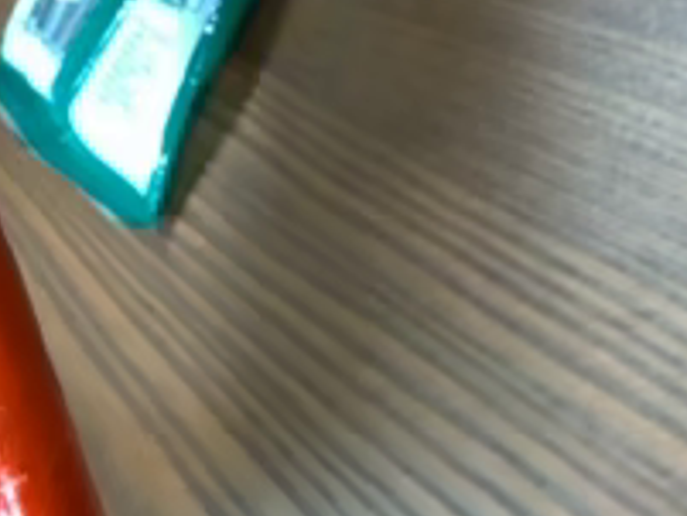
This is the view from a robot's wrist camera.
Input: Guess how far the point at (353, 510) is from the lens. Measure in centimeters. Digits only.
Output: 28.8
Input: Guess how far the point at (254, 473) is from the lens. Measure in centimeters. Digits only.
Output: 31.7
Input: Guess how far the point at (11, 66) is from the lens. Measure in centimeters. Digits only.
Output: 44.5
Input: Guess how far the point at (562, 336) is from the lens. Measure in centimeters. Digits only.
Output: 26.2
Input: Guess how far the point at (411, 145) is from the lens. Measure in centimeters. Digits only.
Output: 30.8
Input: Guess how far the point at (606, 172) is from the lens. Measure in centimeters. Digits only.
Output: 26.6
